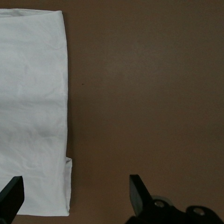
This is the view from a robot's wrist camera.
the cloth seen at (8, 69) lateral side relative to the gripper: left
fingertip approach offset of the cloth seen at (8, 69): 0.35 m
